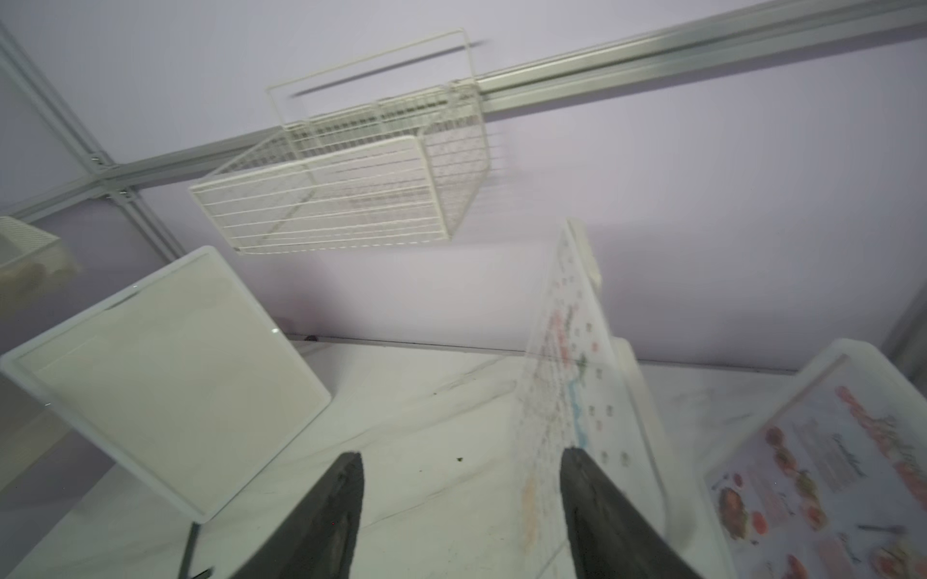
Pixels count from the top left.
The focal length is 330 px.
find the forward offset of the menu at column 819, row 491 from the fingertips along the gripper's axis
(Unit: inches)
3.5 in.

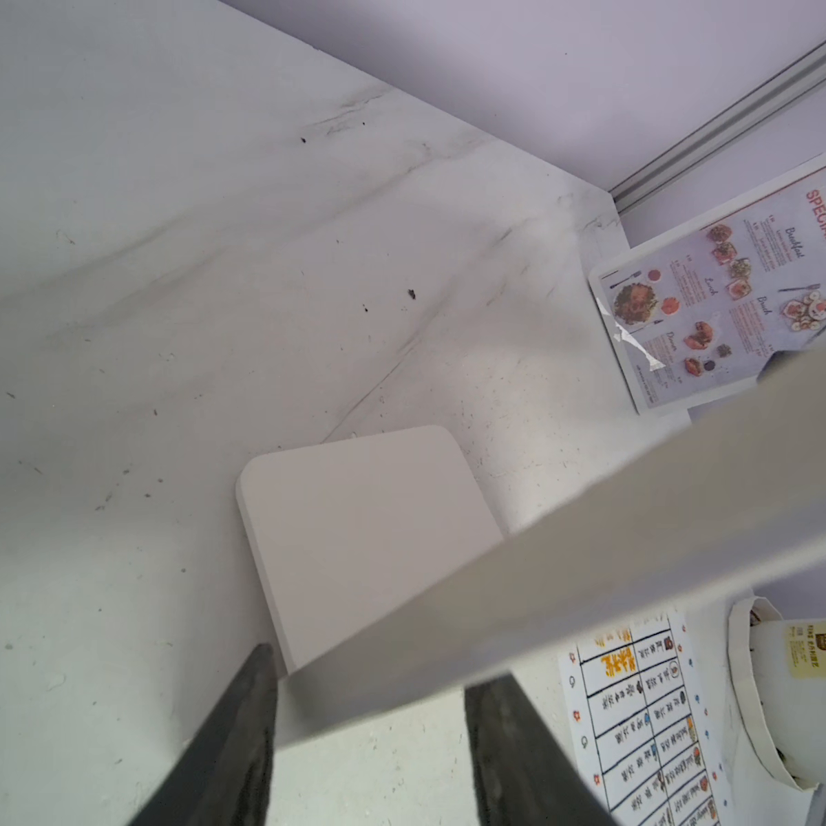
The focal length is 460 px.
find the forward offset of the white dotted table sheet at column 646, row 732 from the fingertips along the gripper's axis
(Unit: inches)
5.8 in.

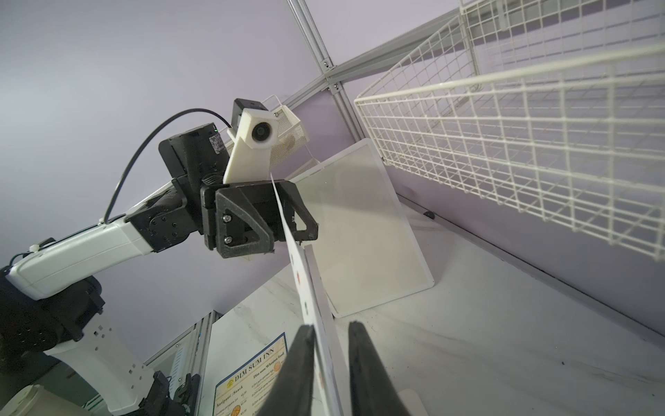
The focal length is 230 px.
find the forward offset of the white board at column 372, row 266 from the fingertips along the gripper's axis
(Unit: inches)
12.3 in.

